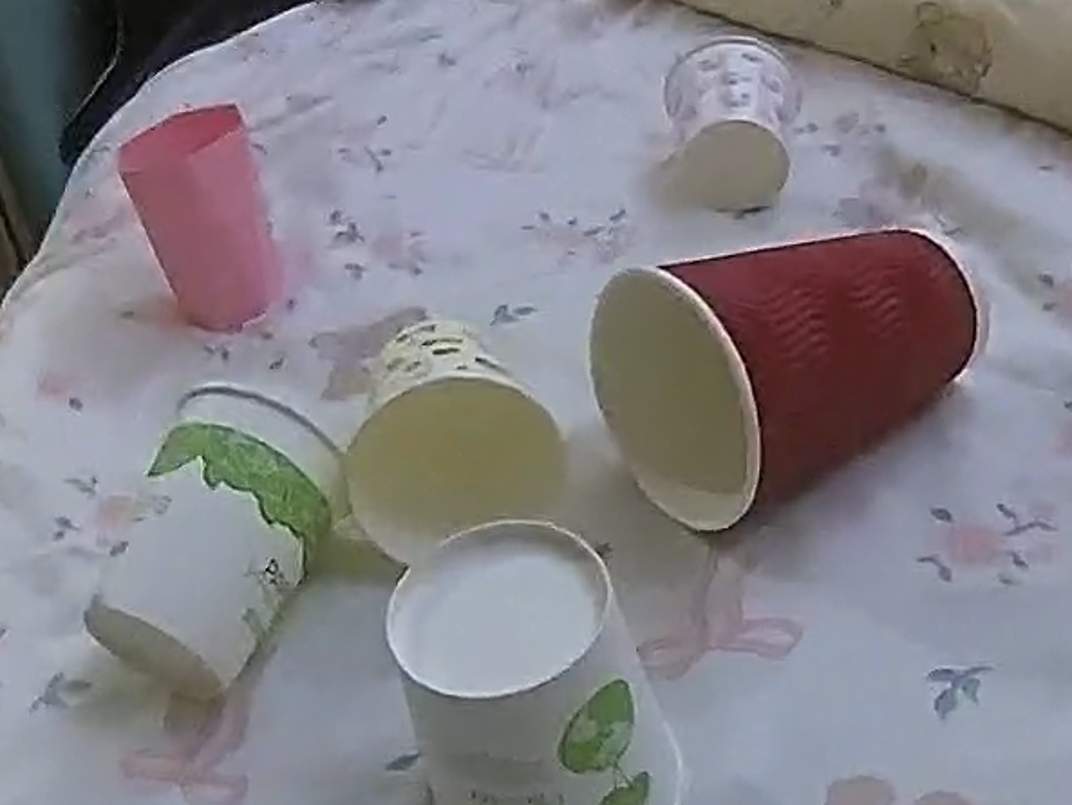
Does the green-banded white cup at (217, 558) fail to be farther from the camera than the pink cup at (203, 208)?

Yes

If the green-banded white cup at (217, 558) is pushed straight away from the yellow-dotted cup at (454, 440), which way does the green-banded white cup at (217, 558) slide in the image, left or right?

Left

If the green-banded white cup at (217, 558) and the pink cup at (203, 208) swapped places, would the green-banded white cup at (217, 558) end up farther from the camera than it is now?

Yes

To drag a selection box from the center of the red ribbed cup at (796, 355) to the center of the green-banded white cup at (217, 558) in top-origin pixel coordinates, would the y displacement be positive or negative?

Positive

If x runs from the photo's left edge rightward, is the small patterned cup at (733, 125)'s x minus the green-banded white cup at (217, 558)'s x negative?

No

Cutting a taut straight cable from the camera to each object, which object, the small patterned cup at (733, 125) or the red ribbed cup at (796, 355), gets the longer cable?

The small patterned cup

